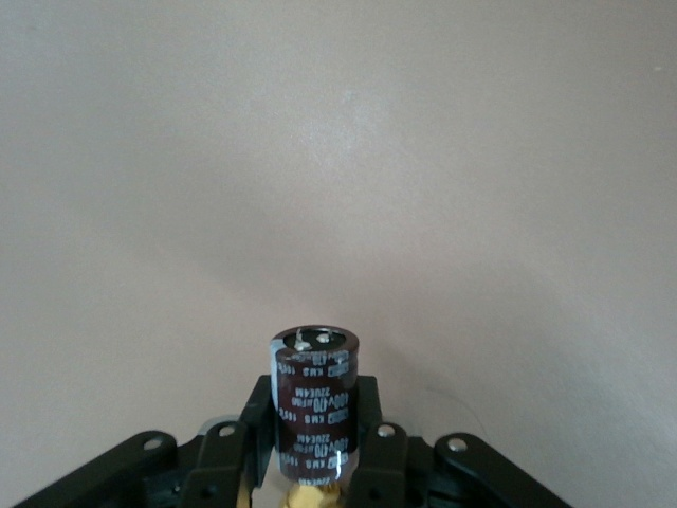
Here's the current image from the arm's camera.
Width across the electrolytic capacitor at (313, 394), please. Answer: 28 mm
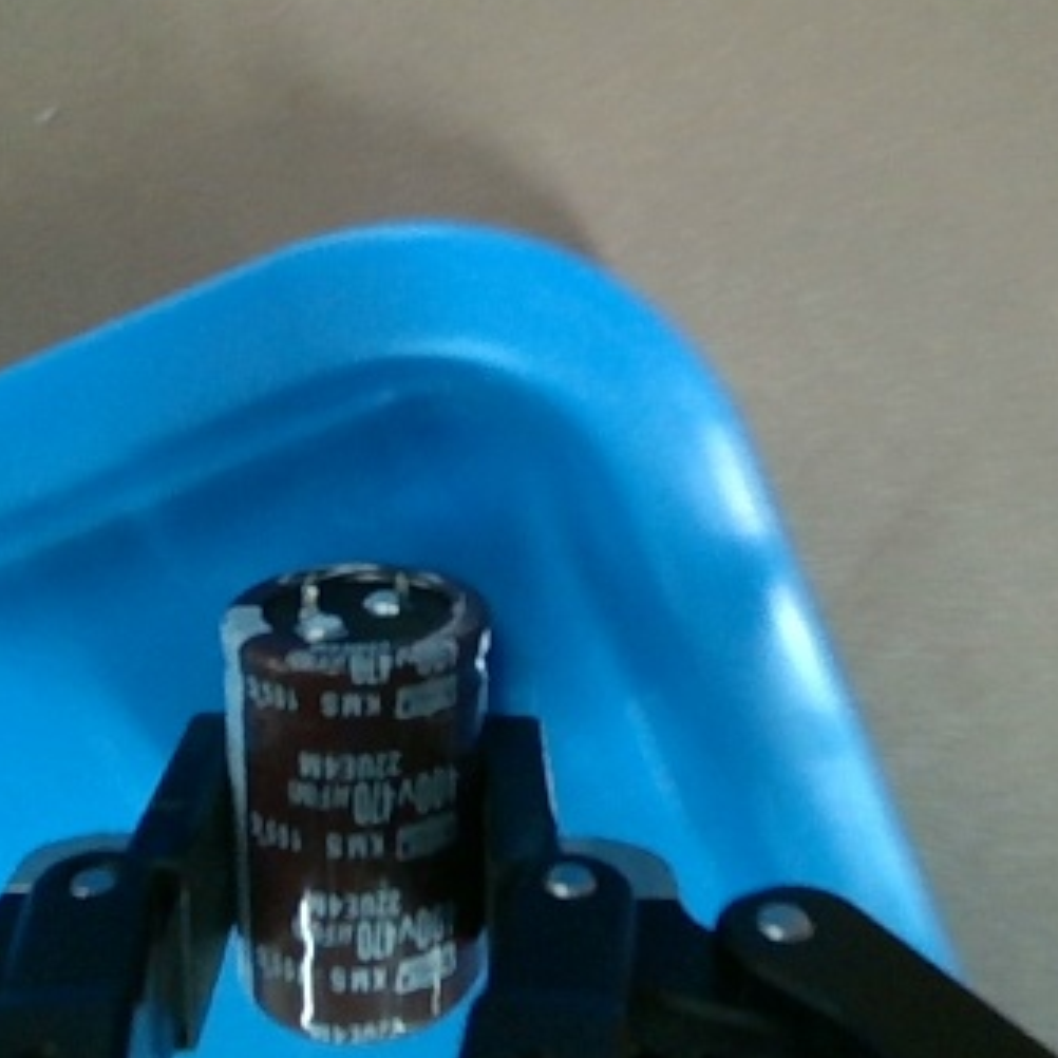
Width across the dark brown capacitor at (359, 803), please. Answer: 27 mm
